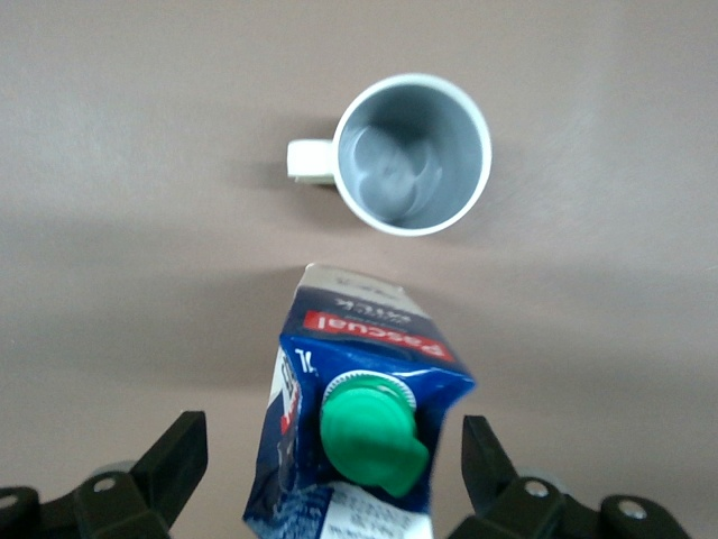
can see the milk	1
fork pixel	no fork in view
depth of the surface at (269,188) (centimeters)	31.6
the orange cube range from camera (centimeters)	no orange cube in this image
the cup z distance from camera (centimeters)	31.5
